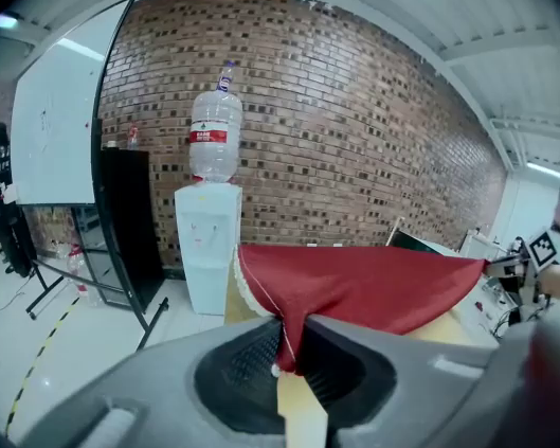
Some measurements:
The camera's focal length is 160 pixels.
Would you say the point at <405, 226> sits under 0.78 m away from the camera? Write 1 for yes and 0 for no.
0
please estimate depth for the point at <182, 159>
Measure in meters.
~0.960 m.
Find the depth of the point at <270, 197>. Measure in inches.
~44.9 in.
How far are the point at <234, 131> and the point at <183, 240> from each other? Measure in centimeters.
~60.1 cm.
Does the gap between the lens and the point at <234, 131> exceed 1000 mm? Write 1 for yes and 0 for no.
0
